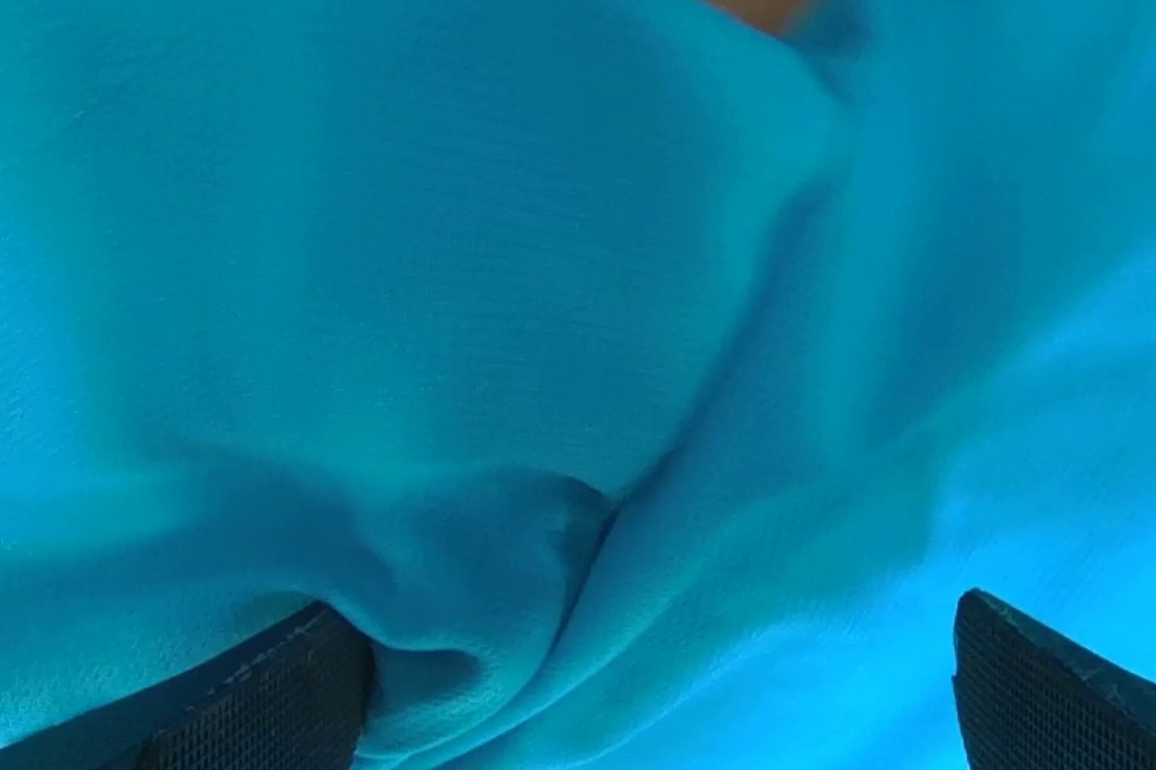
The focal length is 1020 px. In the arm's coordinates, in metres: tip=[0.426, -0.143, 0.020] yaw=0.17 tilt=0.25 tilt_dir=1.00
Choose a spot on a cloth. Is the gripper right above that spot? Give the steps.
Cloth: at (294, 258)
Spot straight below the gripper: (660, 606)
Gap right in the picture ~ -0.041 m
Gap up in the picture ~ 0.057 m
Picture right, in the arm's axes = (cos(yaw), sin(yaw)) = (cos(0.17), sin(0.17)) = (0.986, 0.169)
Picture up, in the arm's axes = (-sin(yaw), cos(yaw)) = (-0.169, 0.986)
Move = gap right * picture right + gap up * picture up = -0.041 * (0.986, 0.169) + 0.057 * (-0.169, 0.986) = (-0.050, 0.049) m
New position = tip + move = (0.426, -0.143) + (-0.050, 0.049) = (0.376, -0.094) m
Length of the move = sqrt((-0.050)**2 + 0.049**2) = 0.070 m
Lined up (within 0.02 m)? 0.070 >= 0.02, so no
